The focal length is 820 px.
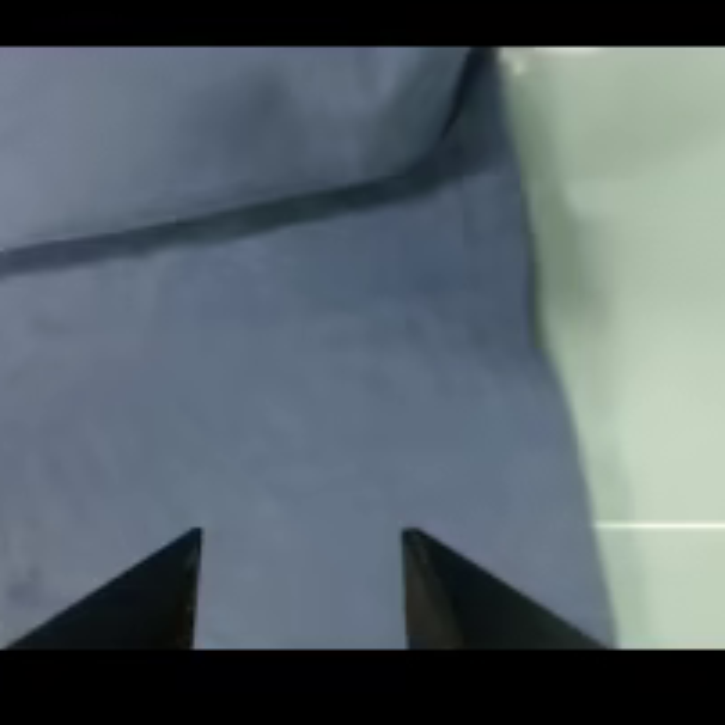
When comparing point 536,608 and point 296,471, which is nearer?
point 536,608

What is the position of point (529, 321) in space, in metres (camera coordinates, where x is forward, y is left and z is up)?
(0.213, -0.042, 0.010)

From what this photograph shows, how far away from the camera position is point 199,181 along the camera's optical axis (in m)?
0.25

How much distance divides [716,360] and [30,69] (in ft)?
0.75

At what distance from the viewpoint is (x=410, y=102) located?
0.685 ft

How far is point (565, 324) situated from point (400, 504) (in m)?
0.08

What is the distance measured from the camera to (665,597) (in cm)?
21.5

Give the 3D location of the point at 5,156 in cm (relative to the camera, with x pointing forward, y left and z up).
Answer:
(29.4, 13.0, 7.6)

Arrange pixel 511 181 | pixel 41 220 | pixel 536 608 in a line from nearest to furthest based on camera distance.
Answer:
pixel 536 608, pixel 511 181, pixel 41 220

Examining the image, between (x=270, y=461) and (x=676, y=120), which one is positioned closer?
(x=676, y=120)

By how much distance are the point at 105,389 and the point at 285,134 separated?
0.418 feet

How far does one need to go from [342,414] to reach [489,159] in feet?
0.29

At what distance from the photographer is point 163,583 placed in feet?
0.50

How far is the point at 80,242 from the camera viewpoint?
290 millimetres

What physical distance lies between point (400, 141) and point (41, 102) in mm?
138

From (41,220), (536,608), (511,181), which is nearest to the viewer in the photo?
(536,608)

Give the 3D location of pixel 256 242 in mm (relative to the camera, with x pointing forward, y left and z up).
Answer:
(249, 32, 37)

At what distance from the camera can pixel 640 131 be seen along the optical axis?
18.7 centimetres

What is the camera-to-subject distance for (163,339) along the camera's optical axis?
0.28 metres

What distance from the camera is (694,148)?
0.18m

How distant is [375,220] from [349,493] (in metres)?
0.09

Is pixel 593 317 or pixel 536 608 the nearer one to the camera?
pixel 536 608

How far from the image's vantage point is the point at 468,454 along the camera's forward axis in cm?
23.3
